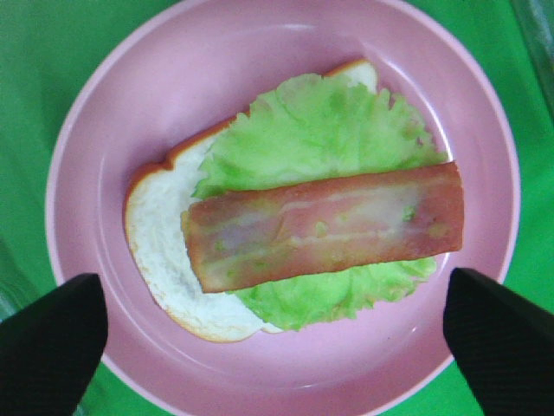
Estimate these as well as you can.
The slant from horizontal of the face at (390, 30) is 57°.
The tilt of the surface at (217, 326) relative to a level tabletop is 10°.
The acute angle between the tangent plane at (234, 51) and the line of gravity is 66°.
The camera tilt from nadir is 16°.
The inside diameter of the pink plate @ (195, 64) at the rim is 19.7 cm.
